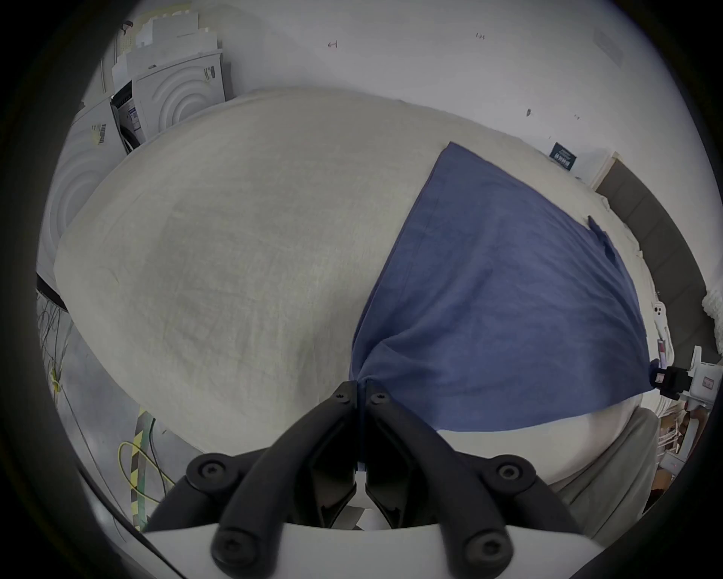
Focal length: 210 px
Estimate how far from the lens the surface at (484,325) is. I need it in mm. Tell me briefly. 168 mm or so.
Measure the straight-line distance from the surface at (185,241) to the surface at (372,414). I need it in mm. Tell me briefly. Just about 247 mm.
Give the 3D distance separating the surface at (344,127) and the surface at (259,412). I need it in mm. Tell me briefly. About 468 mm apart.
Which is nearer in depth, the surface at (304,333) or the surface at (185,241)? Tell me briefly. The surface at (304,333) is nearer.
